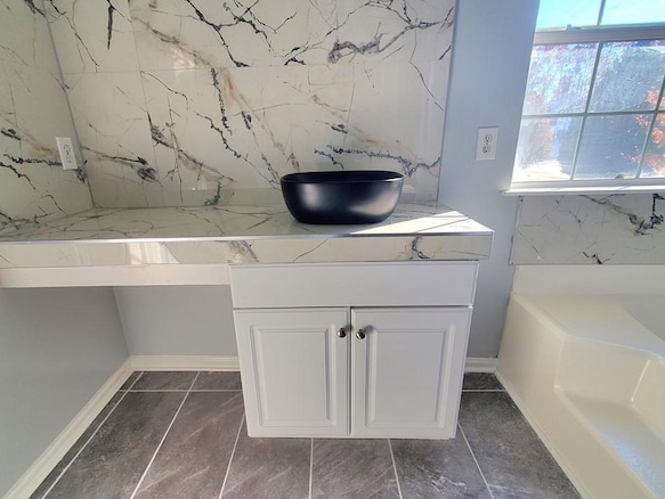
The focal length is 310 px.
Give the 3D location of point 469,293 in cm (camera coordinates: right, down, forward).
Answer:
(40, 13, 93)

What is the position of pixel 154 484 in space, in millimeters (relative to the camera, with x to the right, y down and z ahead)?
(-609, 804, 1028)

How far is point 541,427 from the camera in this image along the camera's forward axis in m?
1.20

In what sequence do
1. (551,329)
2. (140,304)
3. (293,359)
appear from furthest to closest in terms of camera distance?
(140,304)
(551,329)
(293,359)

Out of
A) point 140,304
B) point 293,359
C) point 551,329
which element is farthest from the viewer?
point 140,304

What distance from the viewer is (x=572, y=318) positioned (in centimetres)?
121

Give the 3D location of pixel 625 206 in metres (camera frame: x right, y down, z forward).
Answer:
(1.15, -0.17, 1.25)

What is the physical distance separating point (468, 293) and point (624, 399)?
30.0 inches

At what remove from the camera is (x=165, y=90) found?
1.17 m

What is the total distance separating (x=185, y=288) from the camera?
1421 millimetres

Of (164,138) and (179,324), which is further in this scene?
(179,324)

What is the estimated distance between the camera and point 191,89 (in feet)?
3.85

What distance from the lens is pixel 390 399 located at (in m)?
1.04

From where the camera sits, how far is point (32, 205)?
1.03m

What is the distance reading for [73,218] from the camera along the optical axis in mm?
1132

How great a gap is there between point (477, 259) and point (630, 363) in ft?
2.41

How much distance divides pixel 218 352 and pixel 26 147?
111cm

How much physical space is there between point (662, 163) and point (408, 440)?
1487mm

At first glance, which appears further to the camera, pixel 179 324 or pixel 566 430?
pixel 179 324

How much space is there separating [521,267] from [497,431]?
2.21 ft

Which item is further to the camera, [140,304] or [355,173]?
[140,304]

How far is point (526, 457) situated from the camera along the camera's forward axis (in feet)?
3.69

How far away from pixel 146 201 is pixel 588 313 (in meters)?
1.86
